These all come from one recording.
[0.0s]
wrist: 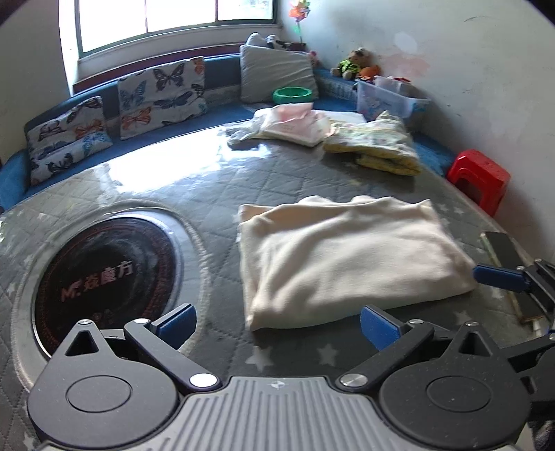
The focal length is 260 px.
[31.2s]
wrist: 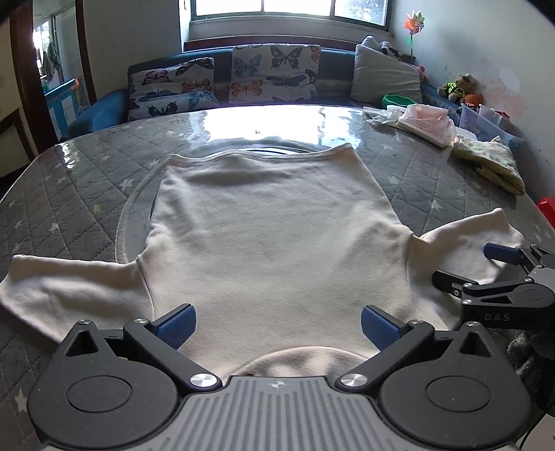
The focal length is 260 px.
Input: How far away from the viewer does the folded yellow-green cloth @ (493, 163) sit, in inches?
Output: 14
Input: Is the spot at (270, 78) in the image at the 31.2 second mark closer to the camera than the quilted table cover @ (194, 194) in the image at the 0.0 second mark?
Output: nope
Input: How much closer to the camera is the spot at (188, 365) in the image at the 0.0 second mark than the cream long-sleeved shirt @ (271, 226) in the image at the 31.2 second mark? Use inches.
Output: 8
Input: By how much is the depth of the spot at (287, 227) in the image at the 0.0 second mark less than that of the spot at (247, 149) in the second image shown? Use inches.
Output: 4
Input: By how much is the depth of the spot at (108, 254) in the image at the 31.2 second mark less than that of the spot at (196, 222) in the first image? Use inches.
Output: 3
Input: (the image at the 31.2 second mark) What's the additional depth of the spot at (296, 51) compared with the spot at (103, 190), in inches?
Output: 43
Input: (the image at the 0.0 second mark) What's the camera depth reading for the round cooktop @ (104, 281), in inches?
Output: 10
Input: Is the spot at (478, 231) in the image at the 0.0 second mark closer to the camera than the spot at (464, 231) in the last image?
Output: nope
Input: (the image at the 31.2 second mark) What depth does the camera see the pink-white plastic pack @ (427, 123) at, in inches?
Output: 18
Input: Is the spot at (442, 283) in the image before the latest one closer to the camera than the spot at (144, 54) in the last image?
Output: yep
